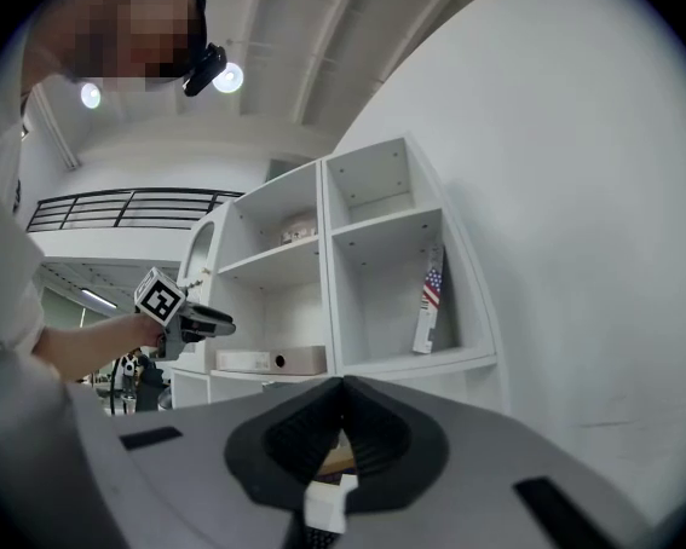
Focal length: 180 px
Depth of pixel column 427, row 327 from the viewer? [mm] Answer in a sentence.
I'd say 343 millimeters.

What's the depth to pixel column 486, row 351? [mm] Answer in a sentence.
It's roughly 233 millimeters from the lens.

Could you estimate how far pixel column 298, row 370 is from the camera? [mm] Answer in a sentence.
Pixel column 298, row 370 sits about 331 millimeters away.

How far into the scene is pixel column 340, row 111, counting from the camera? [mm] Tell me briefly.
Close to 3553 millimeters.

Depth of pixel column 472, row 249 from the viewer? [mm] Tell me briefly.
Estimated at 296 millimeters.

quick check: pixel column 484, row 393 or pixel column 506, row 200 closer to cam? Answer in a sentence.
The closer one is pixel column 484, row 393.

